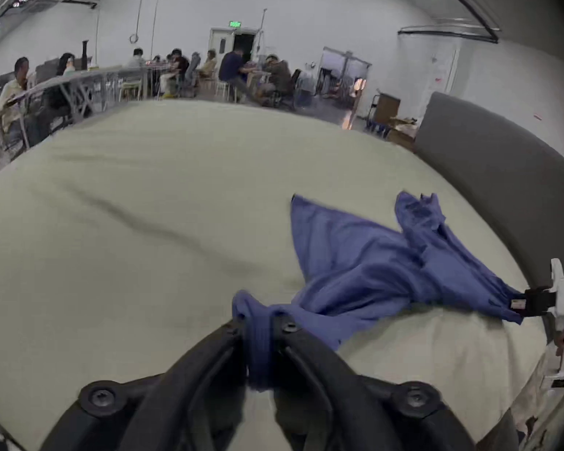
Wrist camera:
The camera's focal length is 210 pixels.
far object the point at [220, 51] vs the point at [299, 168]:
the point at [220, 51]
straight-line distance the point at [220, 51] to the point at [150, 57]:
2.33 m
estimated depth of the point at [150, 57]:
4.19 m
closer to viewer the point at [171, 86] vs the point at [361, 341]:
the point at [361, 341]
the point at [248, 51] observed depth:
4.78 m
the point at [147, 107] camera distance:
0.82 m
